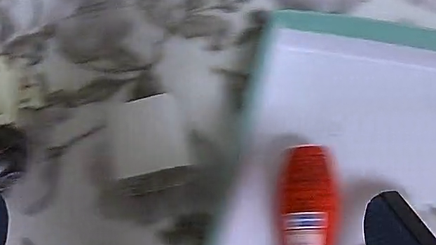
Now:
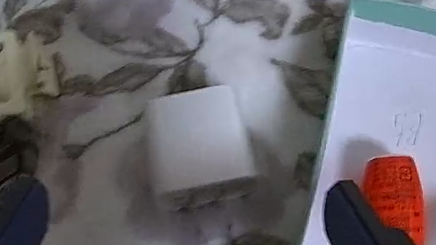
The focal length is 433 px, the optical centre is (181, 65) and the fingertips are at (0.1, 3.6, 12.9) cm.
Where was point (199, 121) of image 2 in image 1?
[147, 124]
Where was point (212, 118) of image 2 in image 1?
[157, 121]
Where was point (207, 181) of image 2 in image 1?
[151, 172]
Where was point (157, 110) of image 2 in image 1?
[114, 116]
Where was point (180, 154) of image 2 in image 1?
[132, 152]
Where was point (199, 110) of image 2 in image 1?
[147, 115]
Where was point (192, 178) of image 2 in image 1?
[141, 170]
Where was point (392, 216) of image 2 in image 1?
[302, 197]
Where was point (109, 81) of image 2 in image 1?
[83, 94]
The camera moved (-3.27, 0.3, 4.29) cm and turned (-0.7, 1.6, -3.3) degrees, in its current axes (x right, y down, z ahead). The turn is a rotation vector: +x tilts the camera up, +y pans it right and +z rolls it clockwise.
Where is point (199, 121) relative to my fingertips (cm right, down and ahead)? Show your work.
Match in image 1: (147, 124)
Lens distortion: small
Without the rotation = (147, 124) rotated by (0.7, -1.6, 3.3) degrees = (132, 116)
Disparity in x = 132 − 199 = -67 px
Pixels from centre = 132 − 181 = -49 px
Depth = (focal length × move right − pixels from centre × move ahead) / disparity = (433 × (-3.27) − (-49) × 4.29) / (-67) = (-1415.91 − (-210.21)) / (-67) = -1205.7 / (-67) = 18.0 cm
Right of the camera = (x − centre x) × depth / focal length = (199 − 181) × 18.0 / 433 = 0.7 cm
Down from the camera = (y − centre y) × depth / focal length = (121 − 65) × 18.0 / 433 = 2.3 cm
From the fingertips = (right, down, depth) − fingertips = (0.7, 2.3, 18.0) − (0.1, 3.6, 12.9) = (0.6, -1.3, 5.1) cm
Between the fingers? no
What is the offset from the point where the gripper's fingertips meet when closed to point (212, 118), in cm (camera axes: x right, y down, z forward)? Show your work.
Match in image 1: (157, 121)
Lens distortion: small
Without the rotation = (157, 121) rotated by (0.7, -1.6, 3.3) degrees = (142, 114)
Disparity in x = 142 − 212 = -70 px
Pixels from centre = 142 − 181 = -39 px
Depth = (focal length × move right − pixels from centre × move ahead) / disparity = (433 × (-3.27) − (-39) × 4.29) / (-70) = (-1415.91 − (-167.31)) / (-70) = -1248.6 / (-70) = 17.8 cm
Right of the camera = (x − centre x) × depth / focal length = (212 − 181) × 17.8 / 433 = 1.3 cm
Down from the camera = (y − centre y) × depth / focal length = (118 − 65) × 17.8 / 433 = 2.2 cm
From the fingertips = (right, down, depth) − fingertips = (1.3, 2.2, 17.8) − (0.1, 3.6, 12.9) = (1.2, -1.4, 4.9) cm
Between the fingers? no
